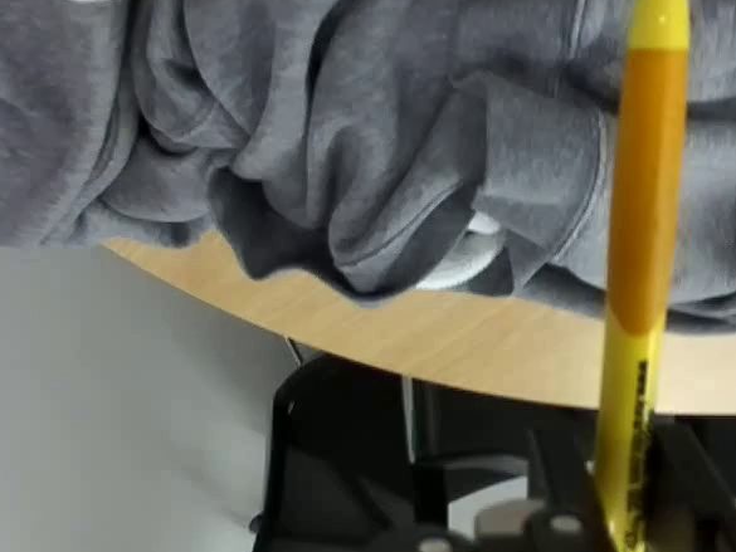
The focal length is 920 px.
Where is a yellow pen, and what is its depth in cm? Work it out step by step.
Position in the image: (649, 166)
Edge pixels: (606, 260), (672, 266)
Apparent size = √((672 - 606)² + (266 - 260)²) = 66 px
Physical size ≈ 1.0 cm
Distance from the camera = focal length · physical size / apparent size = 920 · 1.0 / 66 = 13.9 cm
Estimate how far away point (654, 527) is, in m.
0.155
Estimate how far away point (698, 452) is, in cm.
15.4
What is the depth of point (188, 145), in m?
0.422
